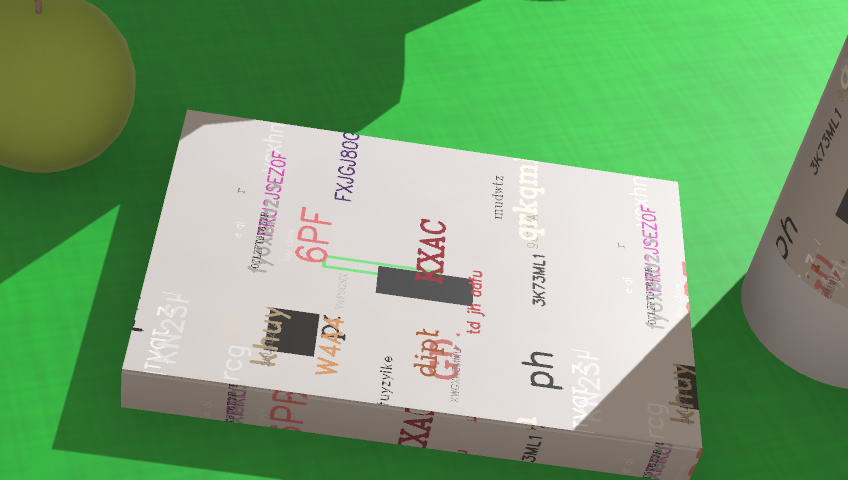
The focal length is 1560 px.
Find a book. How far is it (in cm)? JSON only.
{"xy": [419, 299], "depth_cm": 56.5}
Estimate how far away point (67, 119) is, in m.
0.57
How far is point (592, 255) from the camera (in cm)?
59.4
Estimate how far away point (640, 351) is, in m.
0.56
